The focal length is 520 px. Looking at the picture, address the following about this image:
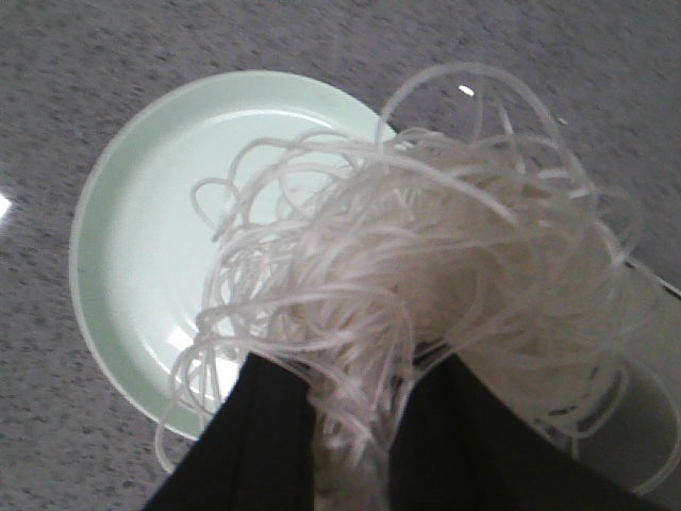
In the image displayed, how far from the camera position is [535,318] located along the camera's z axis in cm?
12.9

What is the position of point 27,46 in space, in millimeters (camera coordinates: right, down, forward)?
(-190, -120, 323)

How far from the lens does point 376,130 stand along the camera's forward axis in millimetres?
272

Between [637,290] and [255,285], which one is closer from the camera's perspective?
[255,285]

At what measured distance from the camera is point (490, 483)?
7.3 centimetres

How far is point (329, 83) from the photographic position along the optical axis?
29.4cm

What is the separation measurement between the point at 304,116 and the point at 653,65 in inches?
7.42

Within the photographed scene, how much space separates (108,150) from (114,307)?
0.273ft

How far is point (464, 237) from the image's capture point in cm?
13.3

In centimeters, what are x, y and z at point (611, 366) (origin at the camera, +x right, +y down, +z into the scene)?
(12.4, 5.6, 23.9)

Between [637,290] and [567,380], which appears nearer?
[567,380]

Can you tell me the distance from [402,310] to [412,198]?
36mm

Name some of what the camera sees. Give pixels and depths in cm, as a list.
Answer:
- vermicelli (426, 267): 12.8 cm

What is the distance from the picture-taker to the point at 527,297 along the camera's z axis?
0.130 m

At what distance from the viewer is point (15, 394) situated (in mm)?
274

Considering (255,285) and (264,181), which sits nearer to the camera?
(255,285)

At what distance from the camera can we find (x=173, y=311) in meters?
0.271

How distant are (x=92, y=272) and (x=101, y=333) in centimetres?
3.2
